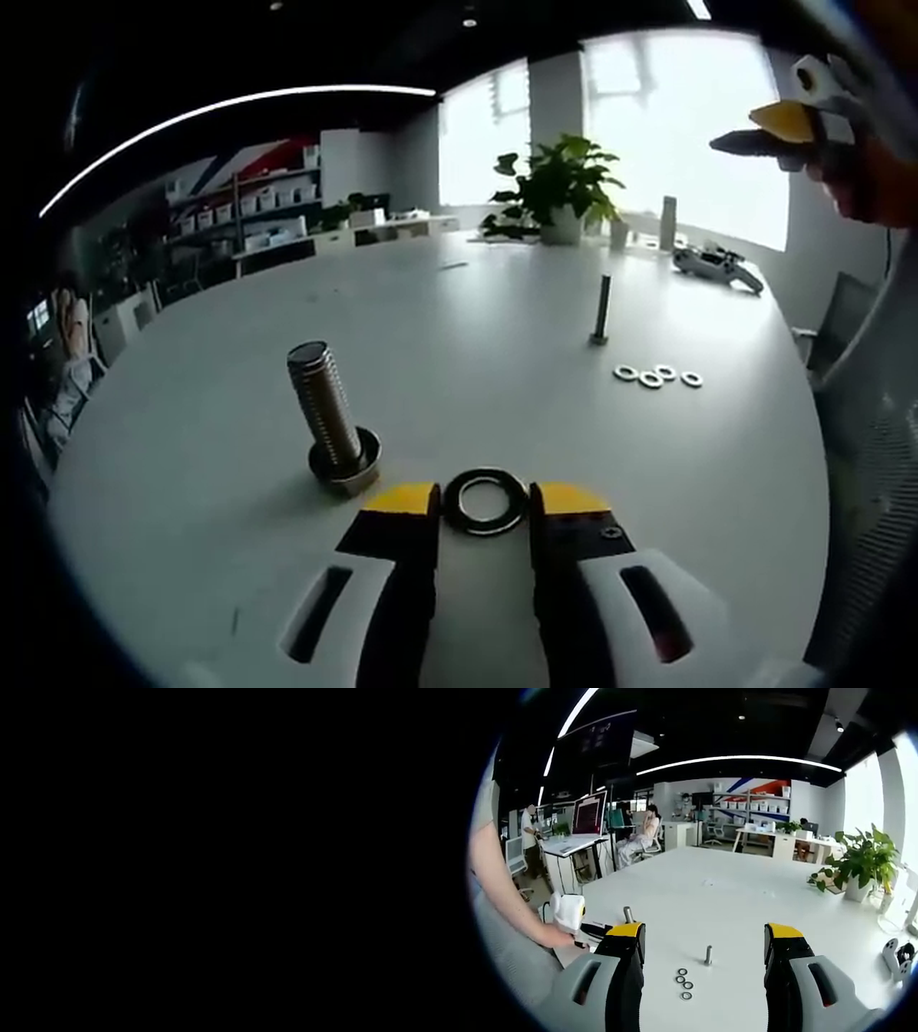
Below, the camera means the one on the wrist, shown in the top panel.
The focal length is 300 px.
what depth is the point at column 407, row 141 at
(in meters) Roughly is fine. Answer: Around 4.02 meters.
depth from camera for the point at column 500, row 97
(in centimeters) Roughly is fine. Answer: Maybe 251 centimeters.
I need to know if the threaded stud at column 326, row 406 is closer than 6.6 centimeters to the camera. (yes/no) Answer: No
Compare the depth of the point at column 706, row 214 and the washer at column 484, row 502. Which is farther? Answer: the point at column 706, row 214
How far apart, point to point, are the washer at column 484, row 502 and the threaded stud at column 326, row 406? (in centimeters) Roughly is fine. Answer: I'd say 7 centimeters.
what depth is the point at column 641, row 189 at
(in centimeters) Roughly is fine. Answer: The depth is 182 centimeters.
